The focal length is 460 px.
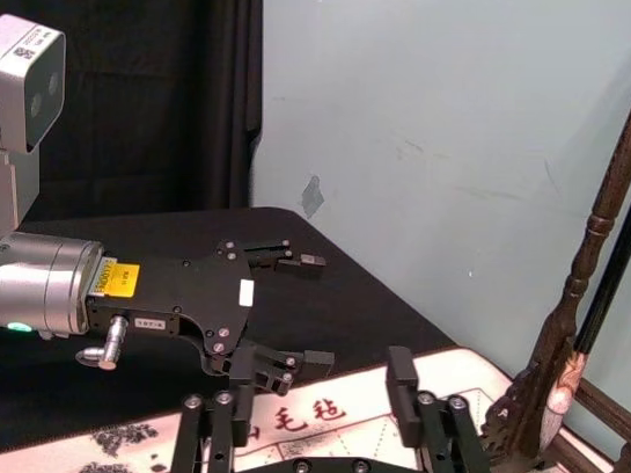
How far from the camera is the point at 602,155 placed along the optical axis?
34.9 centimetres

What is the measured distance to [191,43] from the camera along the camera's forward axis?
0.818 meters

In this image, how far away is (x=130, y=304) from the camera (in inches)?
10.20

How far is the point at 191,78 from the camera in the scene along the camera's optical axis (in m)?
0.842

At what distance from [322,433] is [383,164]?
339 millimetres

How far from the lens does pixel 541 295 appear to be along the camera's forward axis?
40.3 cm

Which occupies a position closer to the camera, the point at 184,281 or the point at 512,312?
the point at 184,281

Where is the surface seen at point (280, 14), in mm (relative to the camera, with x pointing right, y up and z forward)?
(-61, 393, 788)

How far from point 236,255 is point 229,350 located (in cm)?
6.8

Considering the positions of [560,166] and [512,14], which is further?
[512,14]

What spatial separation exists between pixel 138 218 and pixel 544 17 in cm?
57.2

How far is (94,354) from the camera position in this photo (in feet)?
0.811

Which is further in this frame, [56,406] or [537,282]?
[537,282]

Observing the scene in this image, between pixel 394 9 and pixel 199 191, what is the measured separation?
1.802 ft

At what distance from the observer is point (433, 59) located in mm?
488

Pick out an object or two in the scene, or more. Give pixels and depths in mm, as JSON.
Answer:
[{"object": "inked paper mat", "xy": [327, 444], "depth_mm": 344}, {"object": "black counter", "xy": [361, 296], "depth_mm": 545}]

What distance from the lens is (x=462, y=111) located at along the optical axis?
1.510ft

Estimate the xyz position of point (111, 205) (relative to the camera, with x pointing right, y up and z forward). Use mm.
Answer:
(-380, 58, 835)
